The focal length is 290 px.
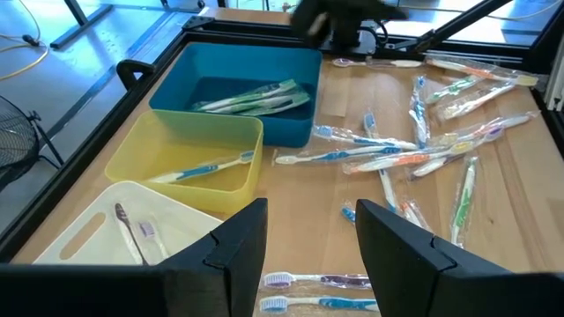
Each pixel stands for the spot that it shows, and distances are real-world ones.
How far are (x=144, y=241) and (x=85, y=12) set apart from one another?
3212 millimetres

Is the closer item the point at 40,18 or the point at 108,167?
the point at 108,167

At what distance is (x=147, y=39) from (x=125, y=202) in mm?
2495

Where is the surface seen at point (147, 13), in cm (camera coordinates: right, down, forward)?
(-128.5, -138.7, 265.2)

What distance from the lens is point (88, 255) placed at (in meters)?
0.32

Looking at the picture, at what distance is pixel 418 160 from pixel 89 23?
10.294 feet

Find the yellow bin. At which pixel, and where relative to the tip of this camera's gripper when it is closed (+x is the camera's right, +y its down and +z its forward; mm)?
(207, 167), offset (-123, -10, 309)

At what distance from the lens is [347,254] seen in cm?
34.6

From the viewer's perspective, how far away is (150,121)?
428 millimetres

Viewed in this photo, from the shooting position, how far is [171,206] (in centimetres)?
33.7

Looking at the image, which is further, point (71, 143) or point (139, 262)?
point (71, 143)

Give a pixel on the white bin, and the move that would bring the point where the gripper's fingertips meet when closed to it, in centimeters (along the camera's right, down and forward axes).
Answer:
(132, 231), offset (-18.7, 6.2, 22.1)

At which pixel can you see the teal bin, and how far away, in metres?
(251, 99), 0.509 metres

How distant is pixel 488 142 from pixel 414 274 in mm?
484

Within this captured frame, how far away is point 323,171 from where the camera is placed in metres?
0.42

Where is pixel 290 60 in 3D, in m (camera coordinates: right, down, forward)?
(0.011, -0.186, 0.524)

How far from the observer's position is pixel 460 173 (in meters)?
0.41

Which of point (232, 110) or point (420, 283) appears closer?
point (420, 283)

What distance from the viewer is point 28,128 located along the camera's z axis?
4.299 ft

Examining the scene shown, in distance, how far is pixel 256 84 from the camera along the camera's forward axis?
557 mm
